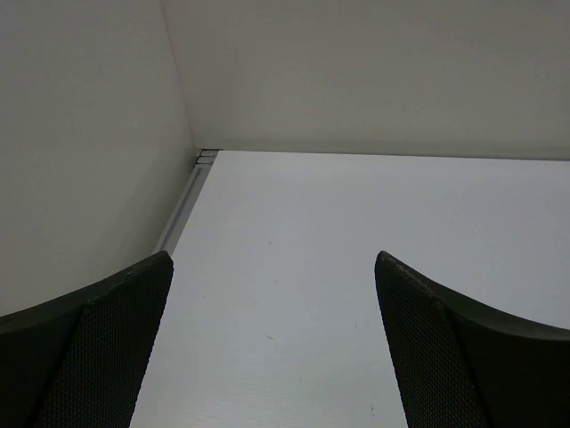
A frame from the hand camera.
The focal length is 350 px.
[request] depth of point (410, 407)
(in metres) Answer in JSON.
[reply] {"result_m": 0.105}
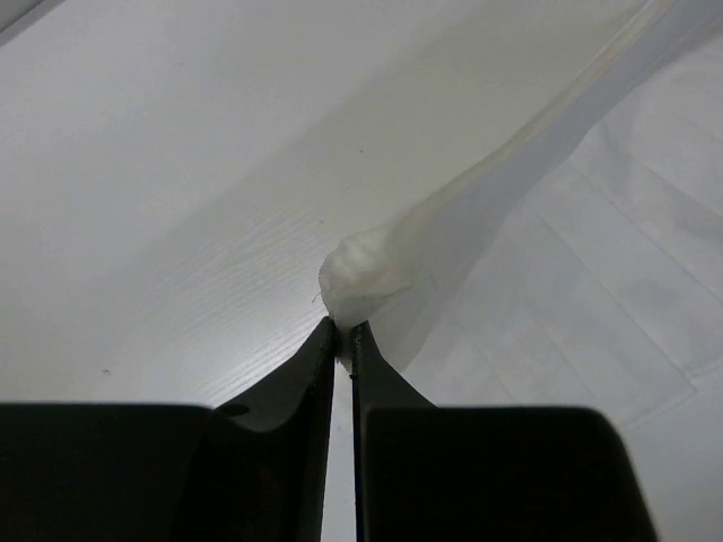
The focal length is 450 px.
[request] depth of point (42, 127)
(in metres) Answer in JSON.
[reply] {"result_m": 0.367}
